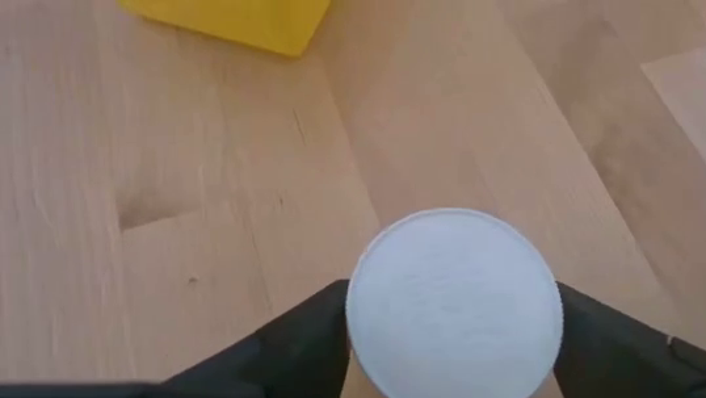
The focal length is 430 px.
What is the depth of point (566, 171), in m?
0.186
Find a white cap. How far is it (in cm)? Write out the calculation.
Location: (454, 310)
Opposite edges: (376, 237), (532, 393)
Apparent size = sqrt((532 - 376)^2 + (393 - 237)^2) = 221 px
Actual size: about 4.9 cm
Depth = focal length * actual size / apparent size = 430 * 4.9 / 221 = 9.5 cm
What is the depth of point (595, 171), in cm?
18.6
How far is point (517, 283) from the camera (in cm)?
9.8
